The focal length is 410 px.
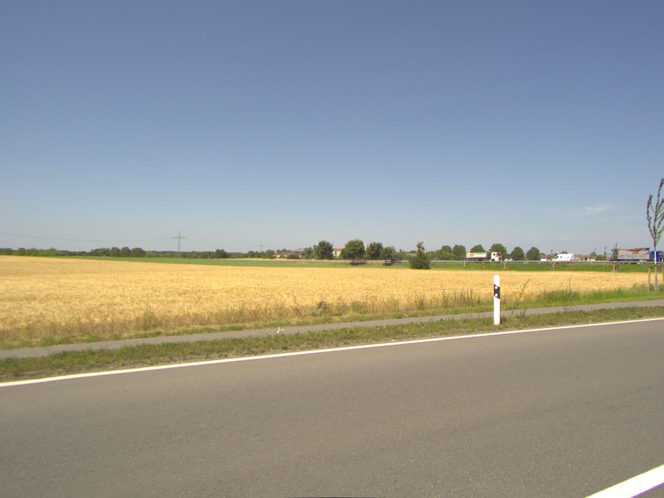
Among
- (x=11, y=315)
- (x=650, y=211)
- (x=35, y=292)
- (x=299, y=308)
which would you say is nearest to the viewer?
(x=11, y=315)

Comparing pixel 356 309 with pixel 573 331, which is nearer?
pixel 573 331

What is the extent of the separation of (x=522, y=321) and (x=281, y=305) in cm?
827

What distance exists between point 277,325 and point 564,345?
25.7ft

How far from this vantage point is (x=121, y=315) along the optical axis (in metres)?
12.4

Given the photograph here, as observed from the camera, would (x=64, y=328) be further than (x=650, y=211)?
No

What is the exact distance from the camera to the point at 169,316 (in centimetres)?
1287

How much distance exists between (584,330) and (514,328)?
54.5 inches

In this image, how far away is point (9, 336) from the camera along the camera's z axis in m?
11.0

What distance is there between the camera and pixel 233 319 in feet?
44.6

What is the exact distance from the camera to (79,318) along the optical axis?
11760 millimetres

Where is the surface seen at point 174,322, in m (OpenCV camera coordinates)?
(-4.87, 2.19, 12.74)

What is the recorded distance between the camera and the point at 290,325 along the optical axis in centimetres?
1216

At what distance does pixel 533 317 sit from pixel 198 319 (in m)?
9.74

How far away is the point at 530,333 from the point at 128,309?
11278mm

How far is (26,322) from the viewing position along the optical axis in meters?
11.1

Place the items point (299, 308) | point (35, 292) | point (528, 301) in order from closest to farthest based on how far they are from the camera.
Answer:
point (299, 308) < point (528, 301) < point (35, 292)

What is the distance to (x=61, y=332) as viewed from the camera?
417 inches

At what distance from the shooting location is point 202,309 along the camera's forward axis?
13273 mm

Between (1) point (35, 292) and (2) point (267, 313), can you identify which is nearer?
(2) point (267, 313)

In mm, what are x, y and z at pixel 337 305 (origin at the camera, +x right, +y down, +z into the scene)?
(218, 2057, 15376)

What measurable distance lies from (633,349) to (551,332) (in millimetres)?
1401

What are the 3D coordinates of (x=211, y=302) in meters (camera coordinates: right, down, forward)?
(-4.03, 1.74, 13.78)
